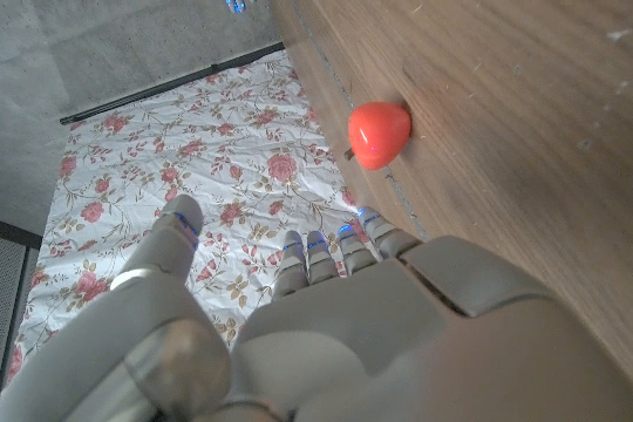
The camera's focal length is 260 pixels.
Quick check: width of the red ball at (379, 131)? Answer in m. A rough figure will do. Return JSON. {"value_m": 0.06}
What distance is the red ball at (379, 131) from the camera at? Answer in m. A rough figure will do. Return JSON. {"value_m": 0.24}
